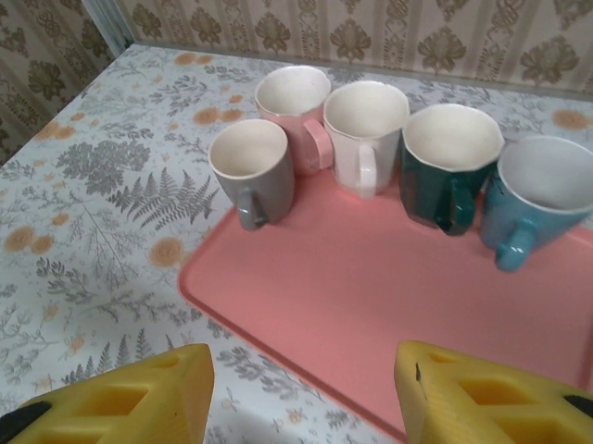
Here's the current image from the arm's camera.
**Question:** Someone told to hand over the right one of the teal mug at x=536, y=194 and the white mug at x=363, y=129, as seen in this photo, gives the teal mug at x=536, y=194. Was that wrong?
**Answer:** No.

**Question:** If the teal mug at x=536, y=194 is the target, which direction of camera turn would correct the aim, right or left?
**Answer:** Right.

